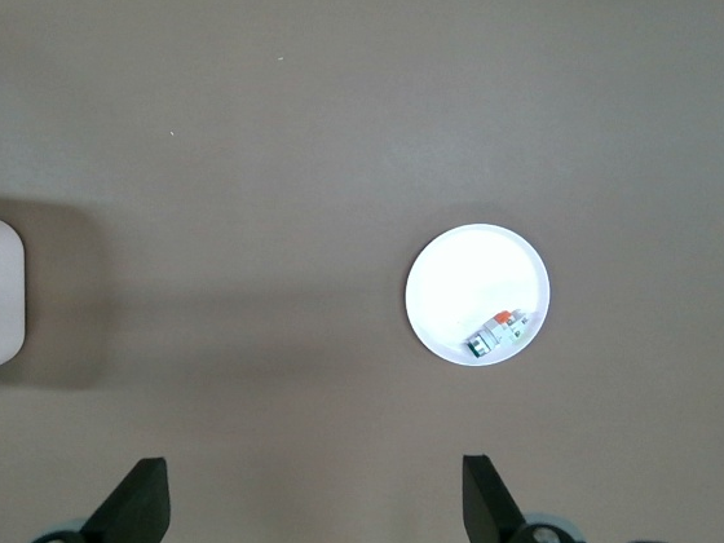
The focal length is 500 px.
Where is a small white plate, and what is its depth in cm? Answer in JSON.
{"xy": [479, 272], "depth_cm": 64.8}
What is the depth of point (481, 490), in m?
0.13
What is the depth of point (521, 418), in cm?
67.9
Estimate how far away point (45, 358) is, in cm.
68.1
